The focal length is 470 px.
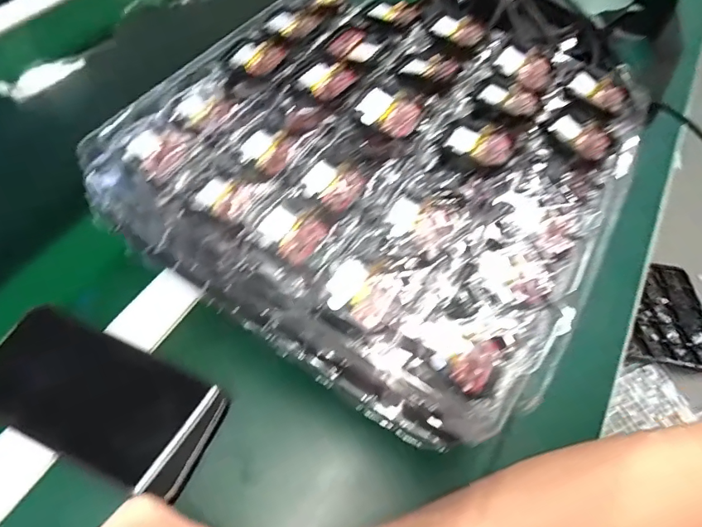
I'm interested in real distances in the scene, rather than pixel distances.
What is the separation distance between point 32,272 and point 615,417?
3.618 feet

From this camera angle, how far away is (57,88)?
28.23 inches

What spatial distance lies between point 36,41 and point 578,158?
0.790m

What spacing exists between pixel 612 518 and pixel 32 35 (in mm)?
894

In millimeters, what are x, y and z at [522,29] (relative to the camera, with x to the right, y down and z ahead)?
(162, -222, 441)

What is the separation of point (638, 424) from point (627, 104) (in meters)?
0.920

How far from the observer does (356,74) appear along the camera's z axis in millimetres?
313

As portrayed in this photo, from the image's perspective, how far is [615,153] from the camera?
11.70 inches

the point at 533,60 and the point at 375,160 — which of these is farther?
the point at 533,60

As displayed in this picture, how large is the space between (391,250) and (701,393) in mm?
1131

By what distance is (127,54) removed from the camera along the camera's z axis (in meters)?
0.791

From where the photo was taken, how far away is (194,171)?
10.87 inches

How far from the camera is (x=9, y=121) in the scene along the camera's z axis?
2.270 ft

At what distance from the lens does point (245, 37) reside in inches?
13.32

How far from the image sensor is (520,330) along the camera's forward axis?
0.227 meters

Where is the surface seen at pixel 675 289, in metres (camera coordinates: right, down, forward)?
(0.838, 0.065, 1.224)

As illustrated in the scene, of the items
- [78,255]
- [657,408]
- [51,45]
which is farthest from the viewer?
[657,408]

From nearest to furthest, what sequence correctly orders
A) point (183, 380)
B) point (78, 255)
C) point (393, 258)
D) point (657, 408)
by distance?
1. point (393, 258)
2. point (183, 380)
3. point (78, 255)
4. point (657, 408)

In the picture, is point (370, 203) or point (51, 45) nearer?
point (370, 203)

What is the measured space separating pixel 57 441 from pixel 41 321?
0.085 metres

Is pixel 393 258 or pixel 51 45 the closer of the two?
pixel 393 258

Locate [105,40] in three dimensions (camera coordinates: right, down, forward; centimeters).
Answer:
(-40.8, -37.1, 75.9)

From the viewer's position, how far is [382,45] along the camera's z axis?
32.8 centimetres
